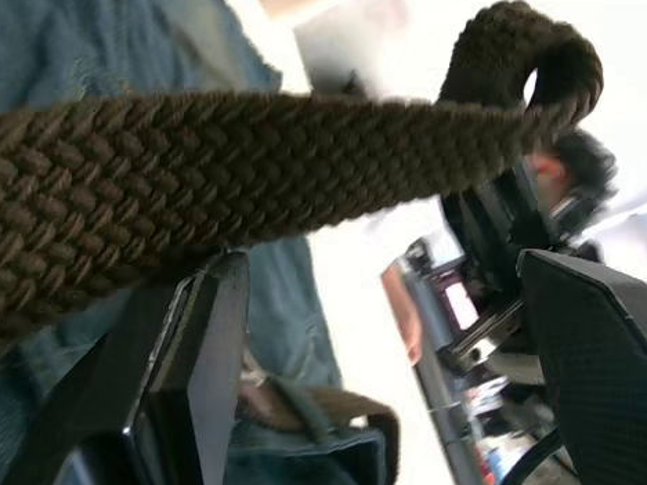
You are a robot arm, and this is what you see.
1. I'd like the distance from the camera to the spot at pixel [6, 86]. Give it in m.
0.178m.
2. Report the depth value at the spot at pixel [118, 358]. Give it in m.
0.062m.
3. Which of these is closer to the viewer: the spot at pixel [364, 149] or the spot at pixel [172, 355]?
The spot at pixel [172, 355].
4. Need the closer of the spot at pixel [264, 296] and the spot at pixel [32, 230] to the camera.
The spot at pixel [32, 230].
